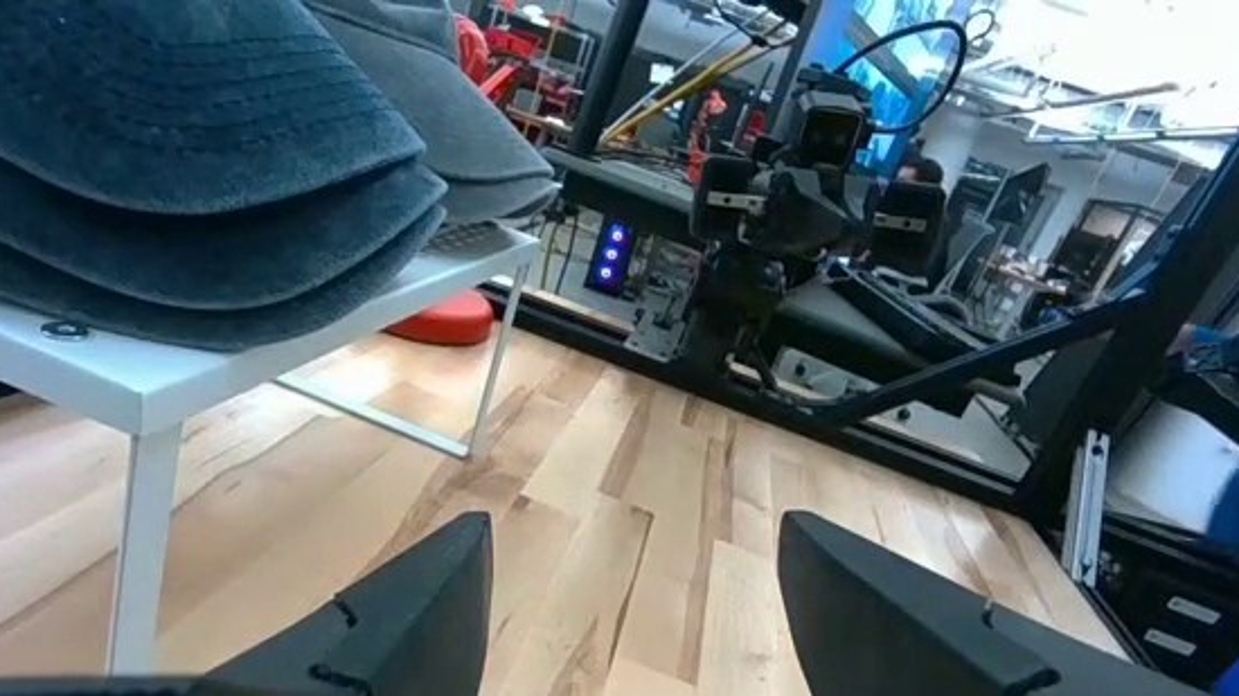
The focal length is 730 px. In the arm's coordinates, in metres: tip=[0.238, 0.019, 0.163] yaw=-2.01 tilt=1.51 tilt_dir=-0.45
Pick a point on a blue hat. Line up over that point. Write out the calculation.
Blue hat: at (93, 156)
Spot straight below the gripper: below the picture
Offset right in the picture ≈ -0.136 m
Offset up in the picture ≈ 0.091 m
Picture right, in the arm's axes = (cos(yaw), sin(yaw)) = (cos(-2.01), sin(-2.01)) = (-0.425, -0.905)
Picture up, in the arm's axes = (-sin(yaw), cos(yaw)) = (0.905, -0.425)
Move = offset right · picture right + offset up · picture up = -0.136 · (-0.425, -0.905) + 0.091 · (0.905, -0.425) = (0.140, 0.084) m
Goal = tip + move = (0.238, 0.019) + (0.140, 0.084) = (0.378, 0.103) m
Distance to move = √(0.140² + 0.084²) = 0.163 m
Lined up already (within 0.02 m)? 0.163 ≥ 0.02, so no
